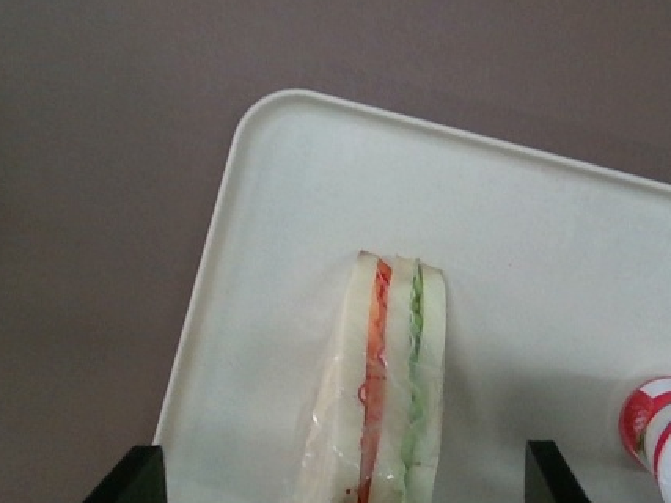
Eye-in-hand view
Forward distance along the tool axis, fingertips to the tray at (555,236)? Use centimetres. 15.6 cm.
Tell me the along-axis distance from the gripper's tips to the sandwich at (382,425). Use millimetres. 75 mm.
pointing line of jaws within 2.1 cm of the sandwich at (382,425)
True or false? False.
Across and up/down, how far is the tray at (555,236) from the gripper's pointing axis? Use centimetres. Right 10.0 cm, up 2.2 cm.
